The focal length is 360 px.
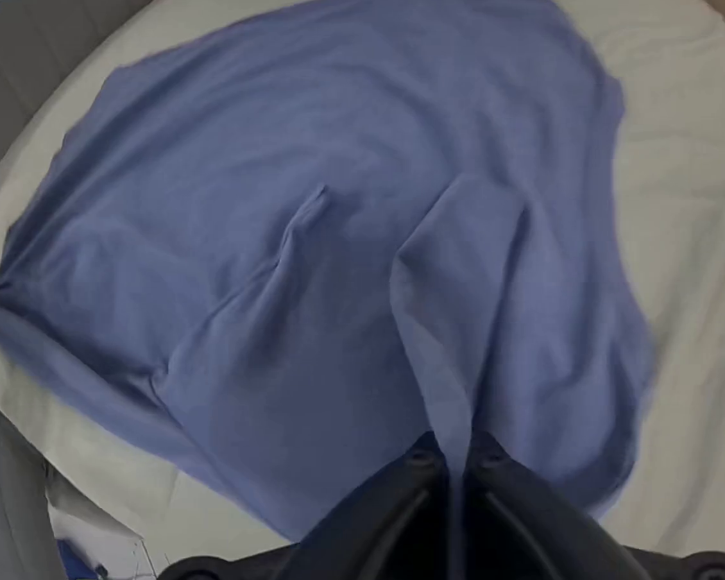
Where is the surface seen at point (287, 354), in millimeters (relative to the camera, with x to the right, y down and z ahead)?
(-43, 35, 201)

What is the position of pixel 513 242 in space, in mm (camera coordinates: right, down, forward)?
(81, -26, 184)

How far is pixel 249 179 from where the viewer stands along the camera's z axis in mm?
251

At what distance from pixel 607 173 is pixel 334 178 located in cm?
17.8

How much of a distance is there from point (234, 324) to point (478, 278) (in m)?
0.138

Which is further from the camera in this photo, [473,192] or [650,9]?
[650,9]

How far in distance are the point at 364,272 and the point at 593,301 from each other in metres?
0.126

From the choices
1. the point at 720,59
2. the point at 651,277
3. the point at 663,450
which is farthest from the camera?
the point at 720,59

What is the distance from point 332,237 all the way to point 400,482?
0.164 meters

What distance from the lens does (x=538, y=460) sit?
13.8 centimetres

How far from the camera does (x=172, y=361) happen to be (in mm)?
206

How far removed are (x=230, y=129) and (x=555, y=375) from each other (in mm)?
297

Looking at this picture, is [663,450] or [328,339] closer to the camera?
[663,450]

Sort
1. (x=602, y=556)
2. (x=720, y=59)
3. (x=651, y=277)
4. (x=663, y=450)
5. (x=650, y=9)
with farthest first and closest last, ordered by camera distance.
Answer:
(x=650, y=9) > (x=720, y=59) > (x=651, y=277) > (x=663, y=450) > (x=602, y=556)

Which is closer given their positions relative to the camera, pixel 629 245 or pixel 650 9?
pixel 629 245

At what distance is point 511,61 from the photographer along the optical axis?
24.4cm

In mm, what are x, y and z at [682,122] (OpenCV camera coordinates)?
(241, -135, 187)

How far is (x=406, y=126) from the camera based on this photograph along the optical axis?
240 mm

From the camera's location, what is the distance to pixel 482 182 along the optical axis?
0.201 metres

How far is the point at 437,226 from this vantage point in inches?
7.65

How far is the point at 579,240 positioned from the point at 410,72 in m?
0.192

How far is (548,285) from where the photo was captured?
0.551ft

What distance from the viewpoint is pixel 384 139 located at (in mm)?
240
